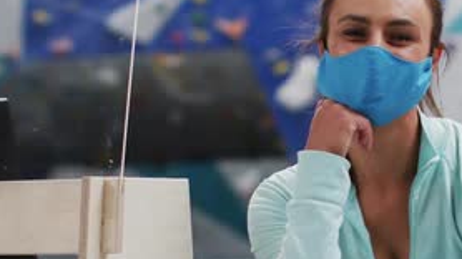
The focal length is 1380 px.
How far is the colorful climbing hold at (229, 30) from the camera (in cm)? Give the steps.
Edges: (214, 25), (248, 25)
Physical span ≈ 20.5 cm
Span in the image = 248 − 214 = 34 px
Depth = focal length × physical span / span in the image = 1380 × 20.5 / 34 = 832.1 cm
